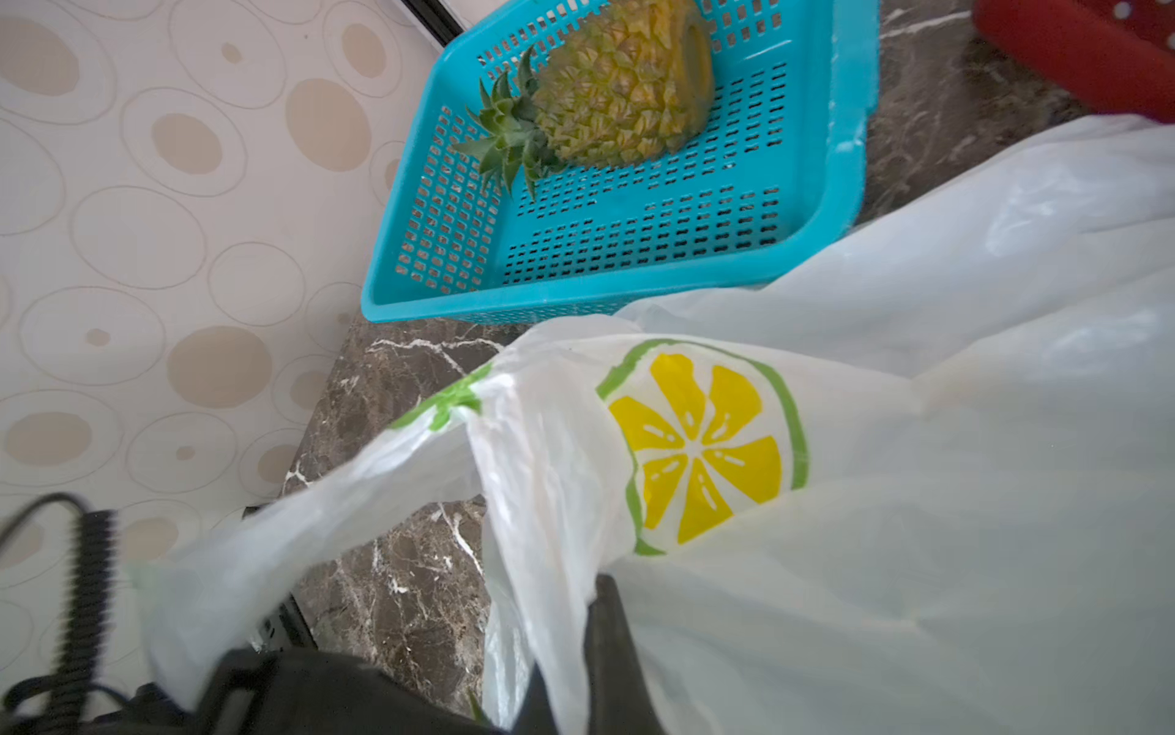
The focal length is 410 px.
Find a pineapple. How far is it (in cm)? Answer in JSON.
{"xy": [614, 105], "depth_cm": 28.0}
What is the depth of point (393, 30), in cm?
59.3
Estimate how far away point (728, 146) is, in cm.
31.0
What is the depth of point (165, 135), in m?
0.454
